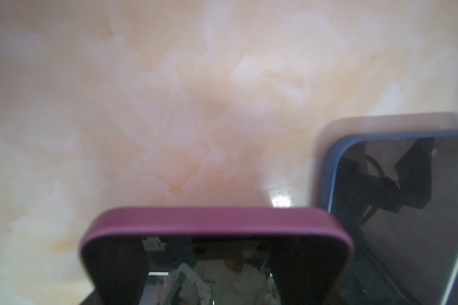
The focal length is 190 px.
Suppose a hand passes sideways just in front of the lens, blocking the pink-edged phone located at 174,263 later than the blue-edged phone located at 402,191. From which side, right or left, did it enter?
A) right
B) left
A
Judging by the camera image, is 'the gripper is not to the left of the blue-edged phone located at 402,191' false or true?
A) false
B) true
A
